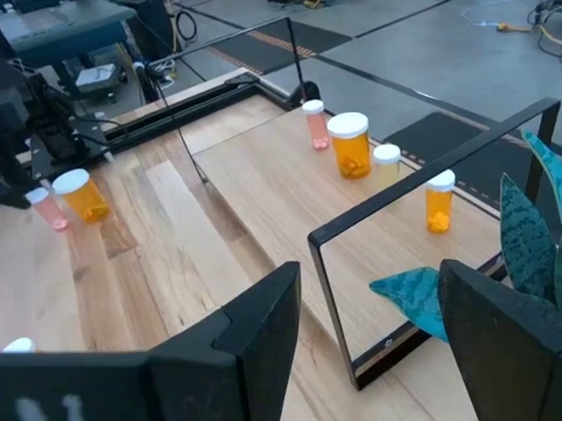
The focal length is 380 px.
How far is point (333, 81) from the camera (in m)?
2.94
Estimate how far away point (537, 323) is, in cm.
6.8
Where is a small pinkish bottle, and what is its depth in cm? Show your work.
Location: (314, 105)
Opposite edges: (312, 99), (319, 148)
Size in the image = sqrt((319 - 312)**2 + (148 - 99)**2) = 49 px
True size ~ 6.3 cm
Depth = focal length * true size / size in the image = 380 * 6.3 / 49 = 48.9 cm
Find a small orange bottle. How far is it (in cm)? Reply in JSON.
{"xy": [441, 191], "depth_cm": 33.9}
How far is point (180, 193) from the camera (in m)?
0.57
